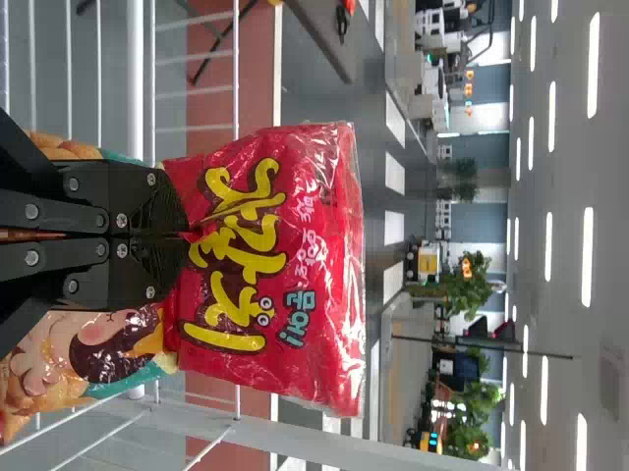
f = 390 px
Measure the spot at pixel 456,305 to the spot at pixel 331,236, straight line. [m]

Best guess: 6.396 meters.

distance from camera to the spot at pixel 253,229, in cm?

Approximately 17.9 centimeters.

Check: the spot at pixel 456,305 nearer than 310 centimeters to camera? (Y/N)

N

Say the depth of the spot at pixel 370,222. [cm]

I'd say 473.2 centimeters.

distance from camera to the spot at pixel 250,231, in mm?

It's about 179 millimeters away.

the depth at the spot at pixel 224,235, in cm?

About 18.1 centimeters.

